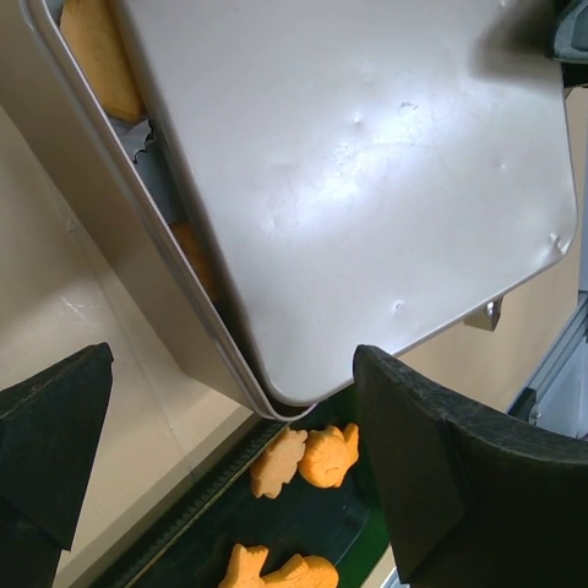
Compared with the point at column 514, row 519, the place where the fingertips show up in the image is higher.
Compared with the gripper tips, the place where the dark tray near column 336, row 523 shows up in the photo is lower.
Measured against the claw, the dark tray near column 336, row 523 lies right.
